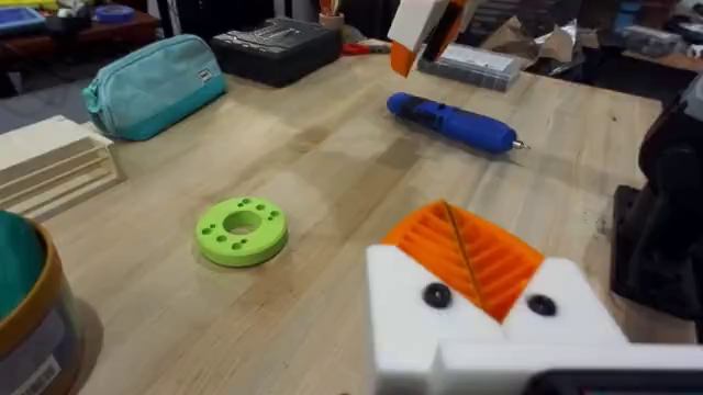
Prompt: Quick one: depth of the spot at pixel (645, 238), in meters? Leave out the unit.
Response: 0.369

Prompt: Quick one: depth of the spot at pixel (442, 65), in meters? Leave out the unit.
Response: 0.794

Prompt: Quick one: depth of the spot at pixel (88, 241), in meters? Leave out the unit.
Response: 0.395

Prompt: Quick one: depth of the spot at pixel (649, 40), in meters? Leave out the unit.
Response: 1.489

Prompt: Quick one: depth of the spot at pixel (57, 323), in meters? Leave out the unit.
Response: 0.248

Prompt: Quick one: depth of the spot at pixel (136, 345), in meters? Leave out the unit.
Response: 0.310

